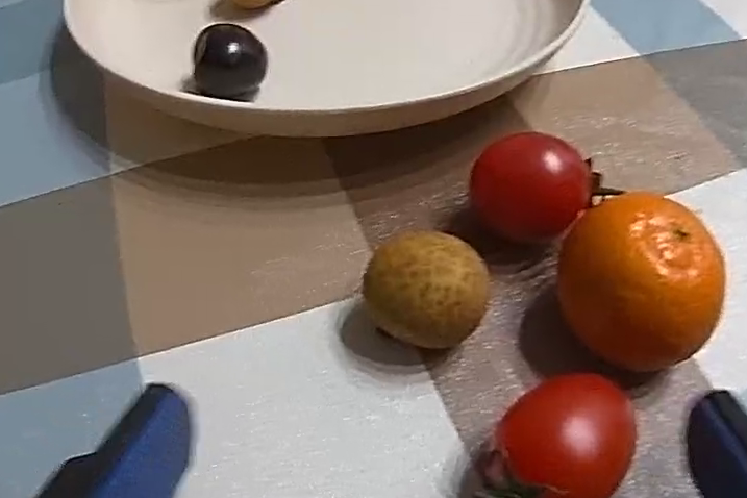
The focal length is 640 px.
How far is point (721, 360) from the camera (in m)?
0.153
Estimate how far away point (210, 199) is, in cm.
17.1
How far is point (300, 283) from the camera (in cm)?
15.7
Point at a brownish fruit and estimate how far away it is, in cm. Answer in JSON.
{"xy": [426, 289], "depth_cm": 13.3}
